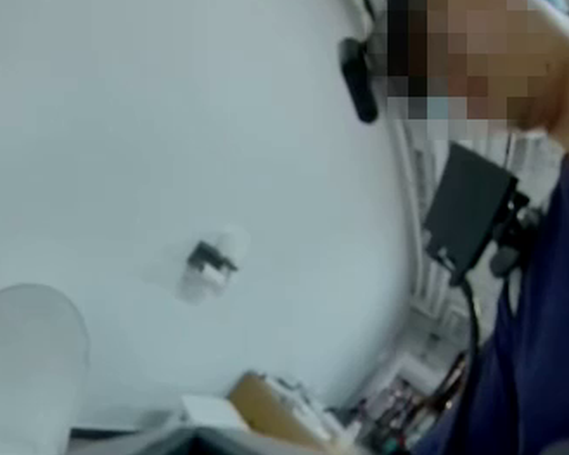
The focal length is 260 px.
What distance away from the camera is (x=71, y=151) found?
1.774 ft

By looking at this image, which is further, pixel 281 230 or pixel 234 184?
pixel 281 230

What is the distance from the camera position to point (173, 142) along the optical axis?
764 mm

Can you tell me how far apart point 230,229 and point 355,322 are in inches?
76.60

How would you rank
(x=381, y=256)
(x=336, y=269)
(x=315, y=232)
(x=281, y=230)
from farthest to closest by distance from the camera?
(x=381, y=256) → (x=336, y=269) → (x=315, y=232) → (x=281, y=230)

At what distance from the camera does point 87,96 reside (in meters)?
0.543

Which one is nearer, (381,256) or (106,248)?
(106,248)

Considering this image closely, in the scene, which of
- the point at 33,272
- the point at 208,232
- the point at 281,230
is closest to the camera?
the point at 33,272

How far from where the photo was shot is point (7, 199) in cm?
42.7

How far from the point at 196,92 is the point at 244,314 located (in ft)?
3.168

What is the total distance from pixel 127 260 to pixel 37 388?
47.6 centimetres

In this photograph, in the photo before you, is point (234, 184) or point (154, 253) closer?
point (154, 253)

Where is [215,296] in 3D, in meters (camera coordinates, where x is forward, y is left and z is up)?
(1.053, 0.283, -0.288)

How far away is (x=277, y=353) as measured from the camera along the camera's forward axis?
1612mm

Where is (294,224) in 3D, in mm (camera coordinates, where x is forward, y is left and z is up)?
(1317, -50, 17)

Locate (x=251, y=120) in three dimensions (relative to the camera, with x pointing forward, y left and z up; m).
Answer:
(0.966, 0.102, 0.389)

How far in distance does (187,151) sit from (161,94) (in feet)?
0.620

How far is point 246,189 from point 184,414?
0.958 m

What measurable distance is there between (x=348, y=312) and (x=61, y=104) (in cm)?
231.8

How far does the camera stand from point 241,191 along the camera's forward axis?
101.4 centimetres

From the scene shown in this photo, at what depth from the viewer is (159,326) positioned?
0.872 metres

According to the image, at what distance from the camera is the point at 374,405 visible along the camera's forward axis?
14.651 ft

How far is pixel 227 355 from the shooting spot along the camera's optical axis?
123.6cm
